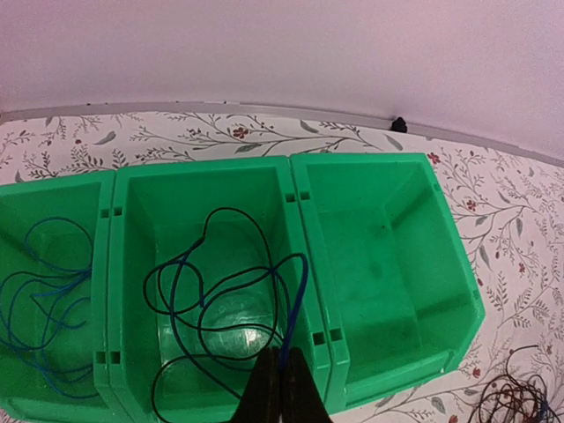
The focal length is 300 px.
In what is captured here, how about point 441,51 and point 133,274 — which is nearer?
point 133,274

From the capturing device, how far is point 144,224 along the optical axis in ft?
0.698

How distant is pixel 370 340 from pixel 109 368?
0.196m

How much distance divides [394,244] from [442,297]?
77 mm

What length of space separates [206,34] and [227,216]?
193 millimetres

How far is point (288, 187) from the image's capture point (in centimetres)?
19.6

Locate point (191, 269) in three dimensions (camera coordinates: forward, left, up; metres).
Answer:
(0.236, 0.072, -0.050)

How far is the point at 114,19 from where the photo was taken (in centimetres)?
23.9

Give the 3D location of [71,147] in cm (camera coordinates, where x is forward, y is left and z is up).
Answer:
(28.2, 23.6, 6.8)

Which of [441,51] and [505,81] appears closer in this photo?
[441,51]

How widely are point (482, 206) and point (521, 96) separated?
190mm

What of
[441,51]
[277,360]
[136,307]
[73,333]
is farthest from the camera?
[441,51]

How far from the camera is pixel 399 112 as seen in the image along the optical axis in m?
0.375

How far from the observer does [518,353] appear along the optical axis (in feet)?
0.756

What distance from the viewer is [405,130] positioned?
36.8 centimetres

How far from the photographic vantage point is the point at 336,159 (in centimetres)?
21.1

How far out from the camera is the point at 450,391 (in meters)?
0.211

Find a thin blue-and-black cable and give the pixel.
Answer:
[300, 290]
